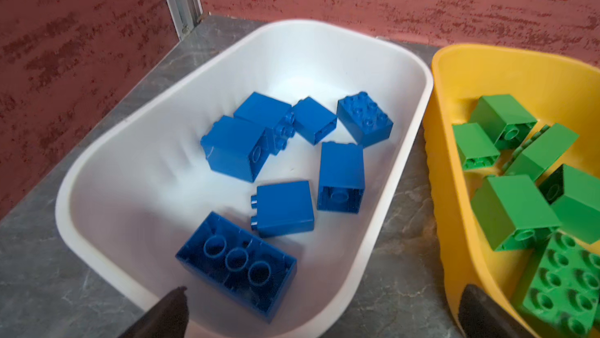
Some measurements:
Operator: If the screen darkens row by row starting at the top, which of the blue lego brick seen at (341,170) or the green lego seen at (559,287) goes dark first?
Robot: the blue lego brick
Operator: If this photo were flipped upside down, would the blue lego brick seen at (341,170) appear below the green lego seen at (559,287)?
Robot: yes
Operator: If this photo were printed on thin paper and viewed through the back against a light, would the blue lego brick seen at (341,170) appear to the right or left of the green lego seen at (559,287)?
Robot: right
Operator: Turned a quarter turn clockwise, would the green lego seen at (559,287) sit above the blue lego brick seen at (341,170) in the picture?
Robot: no
